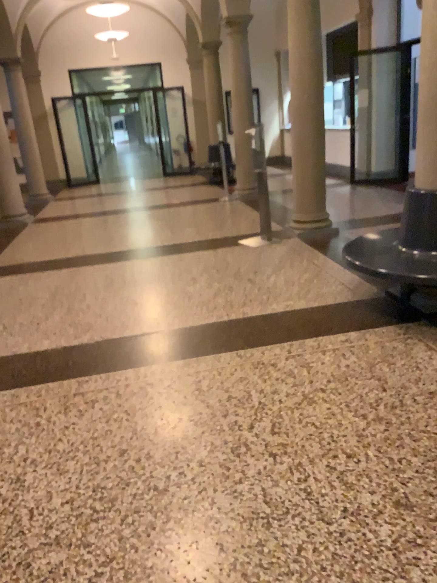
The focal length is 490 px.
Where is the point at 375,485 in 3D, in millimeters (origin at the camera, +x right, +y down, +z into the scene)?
(635, 803, 1953)

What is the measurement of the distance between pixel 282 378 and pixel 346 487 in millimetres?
894

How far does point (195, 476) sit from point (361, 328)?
1.71m

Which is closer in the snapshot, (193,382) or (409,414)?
(409,414)

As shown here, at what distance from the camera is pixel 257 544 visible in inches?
68.7

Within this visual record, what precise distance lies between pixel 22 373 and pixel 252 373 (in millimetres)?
1492

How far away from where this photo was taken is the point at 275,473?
2066mm

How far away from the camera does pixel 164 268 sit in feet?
16.4

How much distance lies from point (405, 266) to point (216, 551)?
86.5 inches

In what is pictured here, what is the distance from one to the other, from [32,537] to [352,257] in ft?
8.65

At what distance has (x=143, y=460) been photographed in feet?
7.31

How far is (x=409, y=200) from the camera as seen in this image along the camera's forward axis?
345 cm

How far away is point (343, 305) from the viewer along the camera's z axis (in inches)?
144

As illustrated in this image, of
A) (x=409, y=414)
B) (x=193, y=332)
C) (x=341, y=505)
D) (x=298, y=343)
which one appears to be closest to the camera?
(x=341, y=505)

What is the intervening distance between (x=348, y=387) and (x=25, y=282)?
140 inches

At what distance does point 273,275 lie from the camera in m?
4.48

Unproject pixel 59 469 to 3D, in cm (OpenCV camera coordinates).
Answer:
(-72, 84, 222)

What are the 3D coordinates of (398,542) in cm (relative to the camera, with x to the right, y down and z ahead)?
(63, 90, 170)

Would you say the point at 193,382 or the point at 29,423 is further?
the point at 193,382

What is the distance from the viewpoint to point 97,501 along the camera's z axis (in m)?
2.01

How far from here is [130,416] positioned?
257cm

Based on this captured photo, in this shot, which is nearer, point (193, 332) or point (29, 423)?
point (29, 423)

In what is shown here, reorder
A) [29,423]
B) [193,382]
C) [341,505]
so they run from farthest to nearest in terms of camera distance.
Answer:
[193,382] → [29,423] → [341,505]
